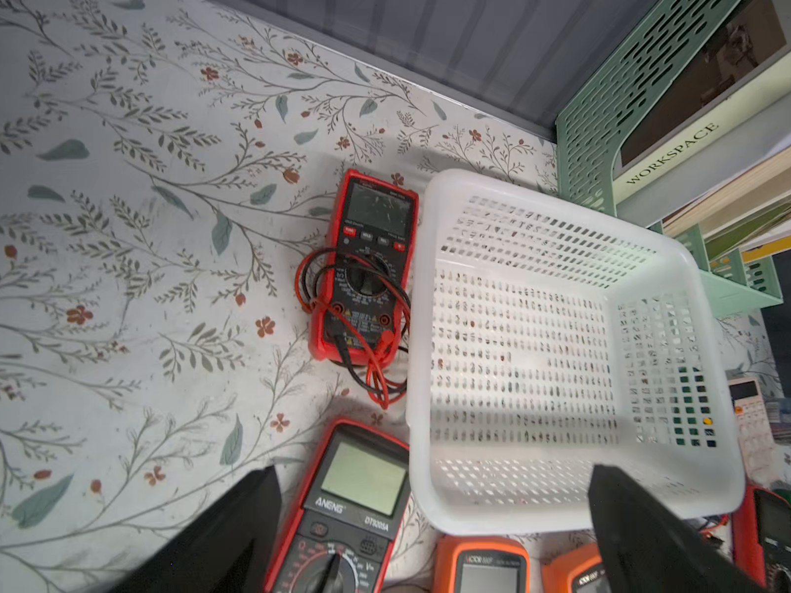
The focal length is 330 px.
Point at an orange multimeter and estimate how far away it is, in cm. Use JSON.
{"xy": [481, 565], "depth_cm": 27.7}
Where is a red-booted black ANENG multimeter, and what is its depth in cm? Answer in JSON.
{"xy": [333, 557], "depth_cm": 24.5}
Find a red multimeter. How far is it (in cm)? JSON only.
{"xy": [762, 522], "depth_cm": 42.3}
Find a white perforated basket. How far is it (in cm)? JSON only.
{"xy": [564, 369], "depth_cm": 40.5}
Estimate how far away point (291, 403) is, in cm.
29.1
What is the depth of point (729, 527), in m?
0.44
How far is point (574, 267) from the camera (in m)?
0.41
